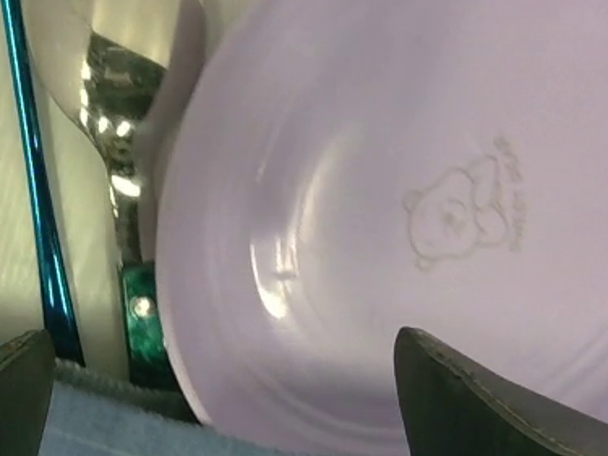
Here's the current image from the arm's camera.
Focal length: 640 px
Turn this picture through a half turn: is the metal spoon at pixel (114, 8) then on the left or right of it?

Right

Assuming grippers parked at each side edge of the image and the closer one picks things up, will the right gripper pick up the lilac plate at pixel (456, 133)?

Yes

